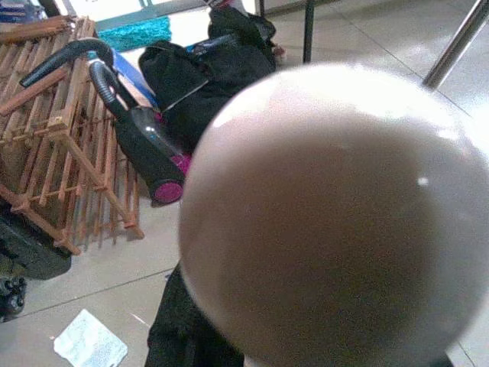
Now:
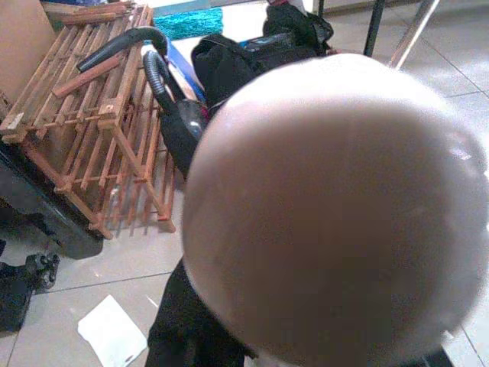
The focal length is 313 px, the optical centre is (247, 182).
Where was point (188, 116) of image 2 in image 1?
[142, 122]
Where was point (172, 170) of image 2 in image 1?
[134, 177]
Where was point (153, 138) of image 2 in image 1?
[109, 147]
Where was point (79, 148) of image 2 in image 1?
[34, 165]
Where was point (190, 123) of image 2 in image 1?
[146, 129]
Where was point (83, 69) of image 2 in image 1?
[27, 85]
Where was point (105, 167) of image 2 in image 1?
[62, 180]
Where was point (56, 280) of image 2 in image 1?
[25, 304]
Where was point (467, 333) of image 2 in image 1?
hidden
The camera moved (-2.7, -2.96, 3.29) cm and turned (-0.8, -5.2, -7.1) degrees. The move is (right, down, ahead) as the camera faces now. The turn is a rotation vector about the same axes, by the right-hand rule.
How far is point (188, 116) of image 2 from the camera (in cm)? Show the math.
In image 1: (142, 122)
Lens distortion: small
Without the rotation = (142, 122) rotated by (0.8, 5.2, 7.1) degrees = (181, 108)
Disparity in y = 108 − 116 = -8 px, too small to triangulate
Depth ≈ 85.8 cm
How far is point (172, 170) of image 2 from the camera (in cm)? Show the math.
In image 1: (134, 177)
Lens distortion: small
Without the rotation = (134, 177) rotated by (0.8, 5.2, 7.1) degrees = (167, 161)
Disparity in y = 161 − 170 = -9 px, too small to triangulate
Depth ≈ 98.6 cm
